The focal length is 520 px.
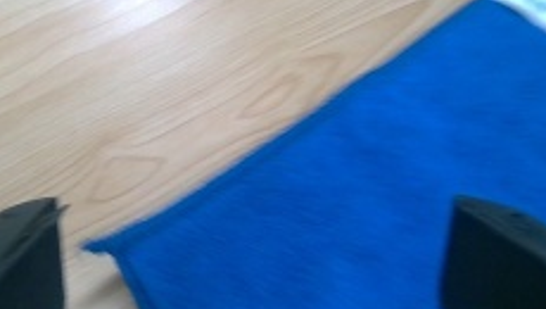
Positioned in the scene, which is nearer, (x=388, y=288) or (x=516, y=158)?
(x=388, y=288)

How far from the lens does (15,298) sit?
0.066 meters

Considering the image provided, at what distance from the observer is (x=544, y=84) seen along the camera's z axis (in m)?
0.260

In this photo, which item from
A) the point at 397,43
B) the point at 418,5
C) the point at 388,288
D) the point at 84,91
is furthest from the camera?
the point at 418,5

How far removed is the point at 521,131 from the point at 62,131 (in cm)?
19.0

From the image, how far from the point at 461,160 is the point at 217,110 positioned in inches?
3.93

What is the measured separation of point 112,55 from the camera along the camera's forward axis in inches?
8.49

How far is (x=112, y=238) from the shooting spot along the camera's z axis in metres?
0.165

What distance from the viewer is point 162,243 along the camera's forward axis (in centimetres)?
16.8

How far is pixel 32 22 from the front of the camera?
21.7 cm

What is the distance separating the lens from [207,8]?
24.5 cm

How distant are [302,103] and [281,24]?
0.048 meters

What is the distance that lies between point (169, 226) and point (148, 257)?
1.3cm

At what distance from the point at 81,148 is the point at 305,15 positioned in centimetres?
12.7

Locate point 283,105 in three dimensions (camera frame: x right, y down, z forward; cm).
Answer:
(0.3, -2.0, 21.9)

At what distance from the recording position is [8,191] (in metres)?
0.168

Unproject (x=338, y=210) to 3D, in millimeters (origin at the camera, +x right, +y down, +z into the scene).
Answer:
(23, 21, 191)

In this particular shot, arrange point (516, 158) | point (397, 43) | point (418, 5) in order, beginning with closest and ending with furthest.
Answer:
point (516, 158) → point (397, 43) → point (418, 5)

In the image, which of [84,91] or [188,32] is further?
[188,32]

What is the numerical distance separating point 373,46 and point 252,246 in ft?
0.405

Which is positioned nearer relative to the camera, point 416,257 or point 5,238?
point 5,238

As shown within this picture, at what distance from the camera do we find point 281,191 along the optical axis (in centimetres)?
19.1

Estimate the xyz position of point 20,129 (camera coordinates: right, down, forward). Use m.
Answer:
(-0.095, -0.010, 0.184)
